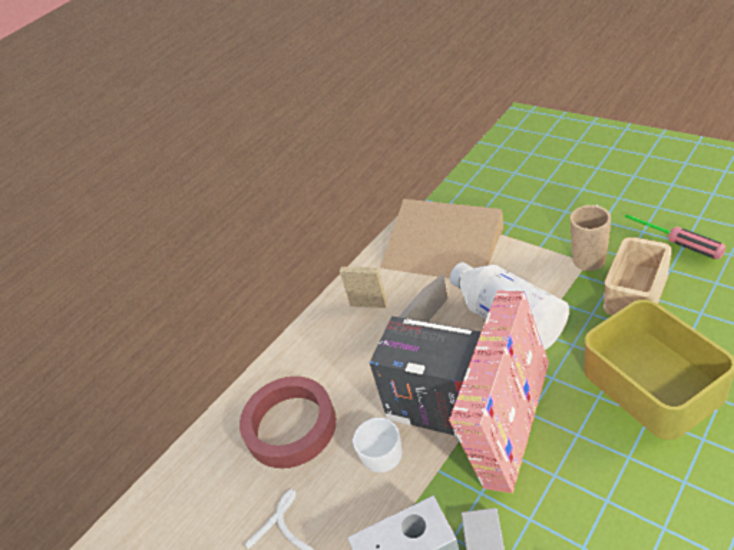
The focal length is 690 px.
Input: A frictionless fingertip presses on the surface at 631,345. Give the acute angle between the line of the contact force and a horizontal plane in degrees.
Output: 89
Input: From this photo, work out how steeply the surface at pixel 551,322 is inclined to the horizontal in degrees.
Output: 90
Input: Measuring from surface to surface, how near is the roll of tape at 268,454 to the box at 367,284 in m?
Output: 0.130
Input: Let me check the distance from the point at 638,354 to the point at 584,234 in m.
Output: 0.151
